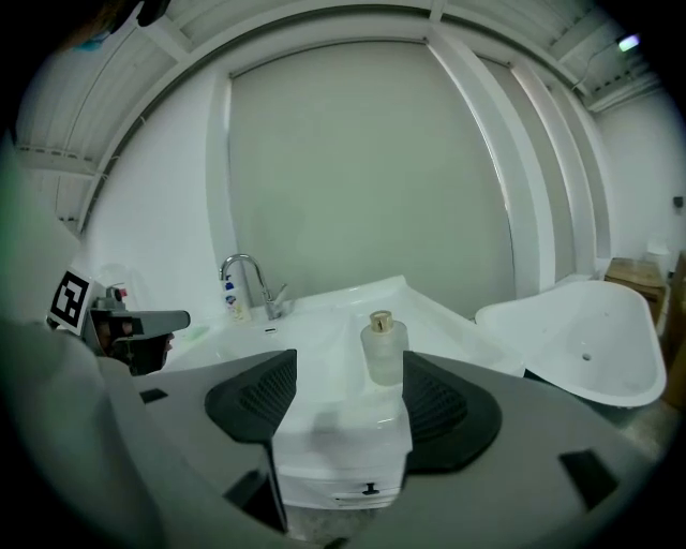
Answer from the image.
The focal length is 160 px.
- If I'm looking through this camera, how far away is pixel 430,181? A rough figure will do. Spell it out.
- seven hundred three millimetres
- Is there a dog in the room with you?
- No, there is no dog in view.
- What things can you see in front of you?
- Bottles, a faucet, a sink, a bathtub, cardboard boxes and gripper jaws.
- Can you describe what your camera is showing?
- A gripper points toward a clear bottle with a gold-coloured top on a white sink counter, with a curved faucet to the left and a white bathtub to the right.
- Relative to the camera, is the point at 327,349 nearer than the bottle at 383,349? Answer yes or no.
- no
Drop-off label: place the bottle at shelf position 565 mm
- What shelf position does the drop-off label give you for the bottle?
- The label gives a shelf position of 565 mm.
